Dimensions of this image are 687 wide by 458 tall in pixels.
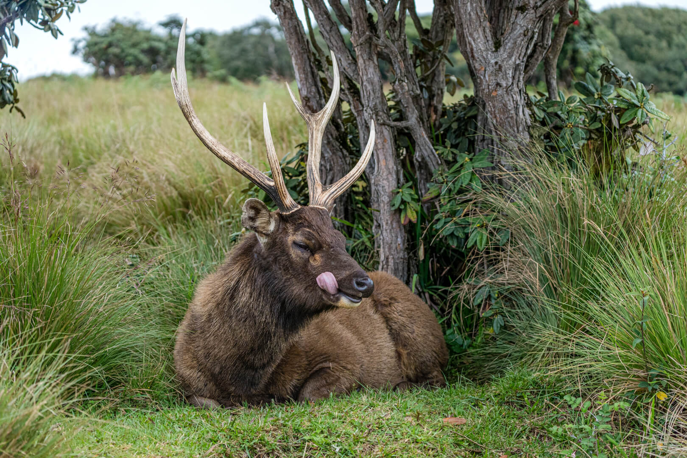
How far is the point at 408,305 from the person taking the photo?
17.6 feet

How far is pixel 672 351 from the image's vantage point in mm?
3506

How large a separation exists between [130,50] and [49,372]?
81.5 feet

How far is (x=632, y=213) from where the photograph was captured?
176 inches

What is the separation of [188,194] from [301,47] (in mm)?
2247

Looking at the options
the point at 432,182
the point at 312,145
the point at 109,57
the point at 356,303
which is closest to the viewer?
the point at 356,303

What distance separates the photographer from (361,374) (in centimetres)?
493

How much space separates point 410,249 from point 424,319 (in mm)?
892

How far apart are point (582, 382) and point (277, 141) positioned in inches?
226

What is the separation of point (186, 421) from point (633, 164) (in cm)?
400

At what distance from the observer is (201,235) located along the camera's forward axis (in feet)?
21.8

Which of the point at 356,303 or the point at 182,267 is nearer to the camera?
the point at 356,303

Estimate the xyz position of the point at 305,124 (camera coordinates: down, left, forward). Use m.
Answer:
(-1.47, 0.54, 9.05)

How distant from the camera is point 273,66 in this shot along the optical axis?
27.4m

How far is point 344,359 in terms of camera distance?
4.86 m

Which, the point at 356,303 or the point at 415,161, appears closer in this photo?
the point at 356,303

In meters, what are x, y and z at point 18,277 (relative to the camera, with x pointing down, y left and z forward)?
(0.30, 1.97, 3.90)

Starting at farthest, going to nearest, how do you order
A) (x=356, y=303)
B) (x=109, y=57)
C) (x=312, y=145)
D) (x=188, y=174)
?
(x=109, y=57)
(x=188, y=174)
(x=312, y=145)
(x=356, y=303)

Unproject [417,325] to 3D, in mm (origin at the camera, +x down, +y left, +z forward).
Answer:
(806, -612, 5340)

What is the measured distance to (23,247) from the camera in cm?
398

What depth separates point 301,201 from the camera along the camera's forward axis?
21.3ft

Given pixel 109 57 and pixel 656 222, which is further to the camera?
pixel 109 57

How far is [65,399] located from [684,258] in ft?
12.5
